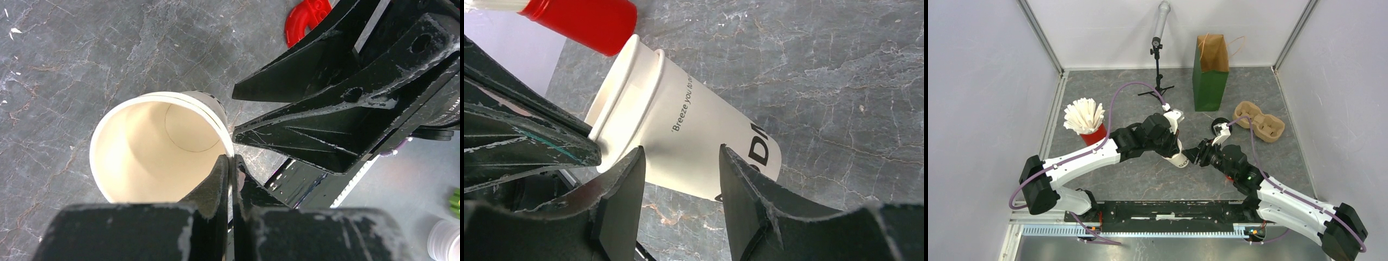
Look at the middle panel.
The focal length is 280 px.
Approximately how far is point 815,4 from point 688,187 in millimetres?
219

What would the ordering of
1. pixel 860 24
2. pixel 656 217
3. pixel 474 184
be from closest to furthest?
1. pixel 474 184
2. pixel 860 24
3. pixel 656 217

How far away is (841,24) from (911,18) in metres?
0.050

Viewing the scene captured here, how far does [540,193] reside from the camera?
456 millimetres

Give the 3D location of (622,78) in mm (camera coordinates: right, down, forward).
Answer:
(-35, -26, 137)

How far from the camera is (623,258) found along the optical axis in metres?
0.094

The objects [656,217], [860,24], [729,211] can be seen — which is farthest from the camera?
[656,217]

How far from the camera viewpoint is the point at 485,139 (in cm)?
12.6

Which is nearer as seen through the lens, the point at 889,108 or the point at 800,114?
the point at 889,108

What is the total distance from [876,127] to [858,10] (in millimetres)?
106

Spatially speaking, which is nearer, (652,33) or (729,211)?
(729,211)

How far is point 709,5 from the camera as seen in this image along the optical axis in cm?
36.4

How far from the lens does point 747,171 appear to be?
0.109 metres

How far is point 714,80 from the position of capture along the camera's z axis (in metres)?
0.331

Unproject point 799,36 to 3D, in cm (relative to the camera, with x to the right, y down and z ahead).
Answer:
(10.3, -9.1, 27.5)

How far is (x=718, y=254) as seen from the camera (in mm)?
280

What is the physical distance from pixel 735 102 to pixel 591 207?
0.248 meters

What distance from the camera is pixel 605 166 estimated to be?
152 mm

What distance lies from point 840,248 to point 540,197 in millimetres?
502

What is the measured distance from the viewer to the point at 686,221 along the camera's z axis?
312 mm

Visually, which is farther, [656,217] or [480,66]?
[656,217]

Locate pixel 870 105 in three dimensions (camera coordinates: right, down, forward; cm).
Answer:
(13.9, -2.0, 22.4)

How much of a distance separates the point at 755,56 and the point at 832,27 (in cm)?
7.7
